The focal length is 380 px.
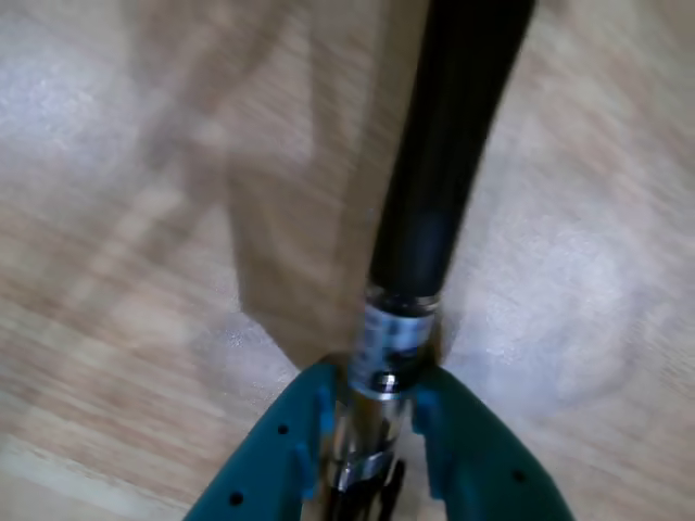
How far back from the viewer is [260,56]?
114 millimetres

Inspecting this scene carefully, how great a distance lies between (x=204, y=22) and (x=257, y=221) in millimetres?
60

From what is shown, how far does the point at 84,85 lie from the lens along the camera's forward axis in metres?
0.117

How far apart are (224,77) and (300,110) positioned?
0.025 metres

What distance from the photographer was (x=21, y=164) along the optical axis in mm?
125

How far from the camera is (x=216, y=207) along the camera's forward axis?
0.129 metres

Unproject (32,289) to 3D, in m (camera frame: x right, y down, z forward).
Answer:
(-0.106, 0.002, 0.140)

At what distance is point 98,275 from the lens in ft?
0.452

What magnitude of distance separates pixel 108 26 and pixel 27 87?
33 mm

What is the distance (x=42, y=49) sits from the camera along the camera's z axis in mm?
113

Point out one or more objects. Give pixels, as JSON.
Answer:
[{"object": "black pen", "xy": [445, 163]}]

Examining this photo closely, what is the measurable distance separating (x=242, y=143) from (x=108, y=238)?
0.192ft

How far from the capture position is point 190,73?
0.379 ft

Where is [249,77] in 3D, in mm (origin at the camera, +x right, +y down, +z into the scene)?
(-21, -64, 116)

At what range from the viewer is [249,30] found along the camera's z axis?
112mm
